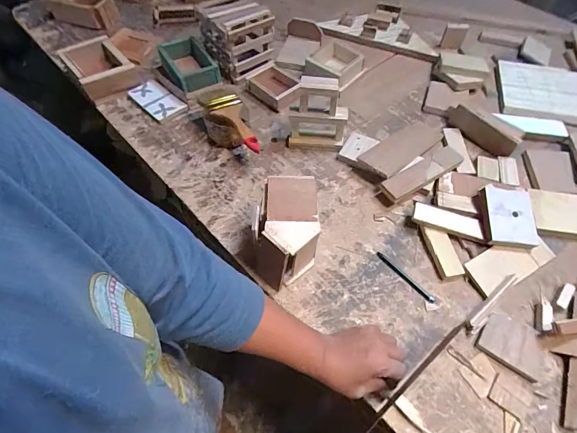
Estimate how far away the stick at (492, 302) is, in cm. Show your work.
Endpoints: (515, 275), (467, 332)
Physical size ≈ 11.3 cm
Apparent size = √((515 − 467)² + (332 − 275)²) = 75 px
Focal length ≈ 340 px
Distance = focal length × physical size / apparent size = 340 × 11.3 / 75 = 51.2 cm
